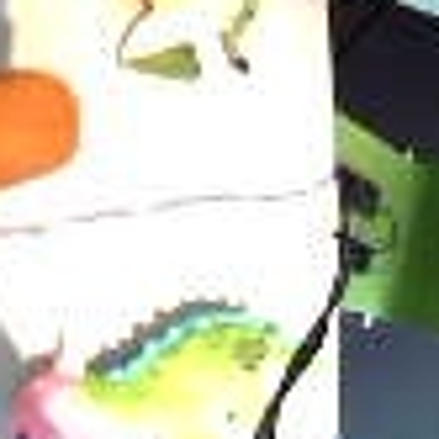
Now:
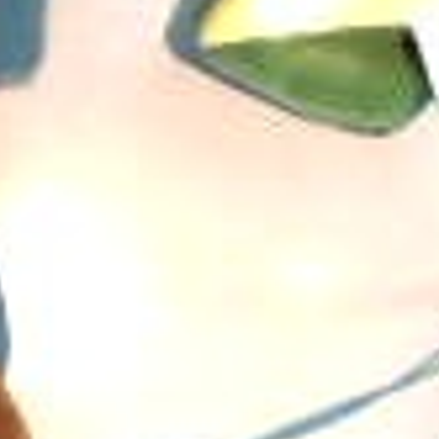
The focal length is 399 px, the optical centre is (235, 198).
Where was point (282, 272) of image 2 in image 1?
[158, 157]
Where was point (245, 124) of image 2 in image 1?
[134, 100]
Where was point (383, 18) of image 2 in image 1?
[173, 52]
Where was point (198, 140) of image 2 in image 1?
[115, 109]
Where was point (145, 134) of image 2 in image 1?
[95, 110]
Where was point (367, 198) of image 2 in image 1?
[202, 125]
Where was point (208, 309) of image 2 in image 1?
[127, 171]
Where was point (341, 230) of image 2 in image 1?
[187, 139]
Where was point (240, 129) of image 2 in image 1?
[132, 103]
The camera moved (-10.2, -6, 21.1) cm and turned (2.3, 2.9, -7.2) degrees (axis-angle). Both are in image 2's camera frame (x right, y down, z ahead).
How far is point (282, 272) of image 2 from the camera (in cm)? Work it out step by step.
In image 1: (158, 157)
Lens distortion: small
With the camera's turn undone = (158, 157) rotated by (-2.3, -2.9, 7.2) degrees = (142, 162)
Shift in x = 142 - 282 = -140 px
Pixels from centre = 142 - 235 = -93 px
Depth = (focal length * move right - pixels from centre * move ahead) / shift = (399 * (-10.2) - (-93) * 21.1) / (-140) = (-4069.8 - (-1962.3)) / (-140) = -2107.5 / (-140) = 15.1 cm
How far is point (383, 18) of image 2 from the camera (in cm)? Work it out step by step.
In image 1: (173, 52)
Lens distortion: too large to triangulate
Depth ≈ 11.8 cm
